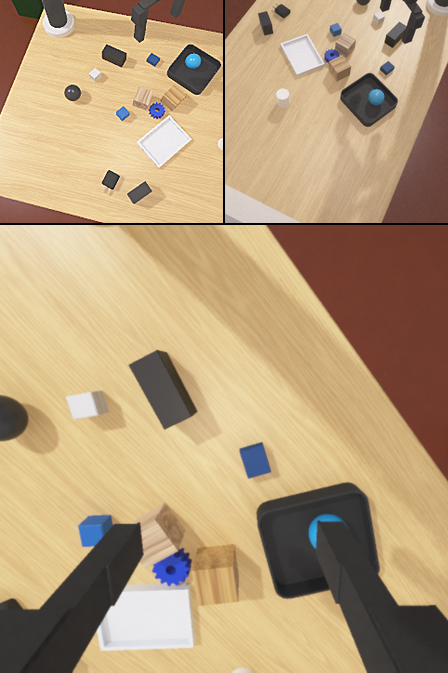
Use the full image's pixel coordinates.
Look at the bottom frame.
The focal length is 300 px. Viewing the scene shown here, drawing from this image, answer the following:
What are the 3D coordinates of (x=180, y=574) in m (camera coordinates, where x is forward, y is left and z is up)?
(0.331, 0.046, -0.135)

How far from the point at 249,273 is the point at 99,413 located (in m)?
0.185

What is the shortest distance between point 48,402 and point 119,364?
0.081 metres

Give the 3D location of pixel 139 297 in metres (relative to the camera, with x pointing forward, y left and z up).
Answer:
(0.281, 0.076, 0.137)

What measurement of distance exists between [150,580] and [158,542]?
87mm

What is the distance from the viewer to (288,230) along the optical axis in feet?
3.474

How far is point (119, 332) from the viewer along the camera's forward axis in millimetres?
289

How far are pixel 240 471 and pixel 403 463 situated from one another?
0.556 feet

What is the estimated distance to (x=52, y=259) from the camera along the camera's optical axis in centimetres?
27.8

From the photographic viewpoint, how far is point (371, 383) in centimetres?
28.5

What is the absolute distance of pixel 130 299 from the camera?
0.282m

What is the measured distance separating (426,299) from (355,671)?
1244mm

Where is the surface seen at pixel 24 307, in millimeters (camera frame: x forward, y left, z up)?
(290, 180, 128)

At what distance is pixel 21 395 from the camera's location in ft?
1.017

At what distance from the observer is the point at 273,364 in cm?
28.7

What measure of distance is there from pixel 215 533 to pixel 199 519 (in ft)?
0.078

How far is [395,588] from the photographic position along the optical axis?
338 millimetres

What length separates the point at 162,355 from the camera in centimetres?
26.6
